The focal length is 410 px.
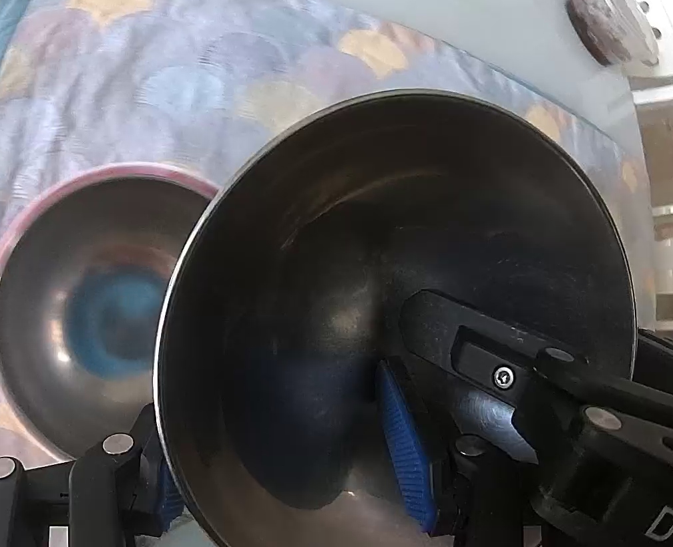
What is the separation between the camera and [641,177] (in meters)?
0.459

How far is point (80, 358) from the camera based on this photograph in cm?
17.4

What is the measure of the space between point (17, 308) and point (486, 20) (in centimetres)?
43.5

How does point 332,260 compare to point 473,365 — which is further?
point 332,260

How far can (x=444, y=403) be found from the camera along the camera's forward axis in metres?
0.127

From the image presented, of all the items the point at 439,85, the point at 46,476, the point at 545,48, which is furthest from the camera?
the point at 545,48

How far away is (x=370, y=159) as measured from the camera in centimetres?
10.3

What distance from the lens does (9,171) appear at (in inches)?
6.37

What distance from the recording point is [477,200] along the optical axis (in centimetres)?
11.2

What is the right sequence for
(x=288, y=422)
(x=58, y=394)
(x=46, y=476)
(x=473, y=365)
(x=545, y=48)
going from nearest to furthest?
(x=46, y=476), (x=473, y=365), (x=288, y=422), (x=58, y=394), (x=545, y=48)

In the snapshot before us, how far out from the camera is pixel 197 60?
0.211 metres

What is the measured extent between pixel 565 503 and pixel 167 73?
250mm

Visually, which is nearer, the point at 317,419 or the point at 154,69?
the point at 317,419

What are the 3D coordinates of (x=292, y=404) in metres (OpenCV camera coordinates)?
(-0.012, 0.038, 0.116)

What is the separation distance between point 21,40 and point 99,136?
87mm

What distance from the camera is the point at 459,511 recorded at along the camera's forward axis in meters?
0.066

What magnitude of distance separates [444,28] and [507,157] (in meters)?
0.274

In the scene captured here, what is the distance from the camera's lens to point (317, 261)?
0.385 ft

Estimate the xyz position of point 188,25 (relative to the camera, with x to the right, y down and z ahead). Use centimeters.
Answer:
(-8.5, -15.0, 20.9)

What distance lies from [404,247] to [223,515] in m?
0.088

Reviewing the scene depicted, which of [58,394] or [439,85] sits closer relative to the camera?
[58,394]

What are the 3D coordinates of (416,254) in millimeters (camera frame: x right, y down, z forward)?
(24, -6, 124)

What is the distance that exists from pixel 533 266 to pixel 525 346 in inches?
1.50
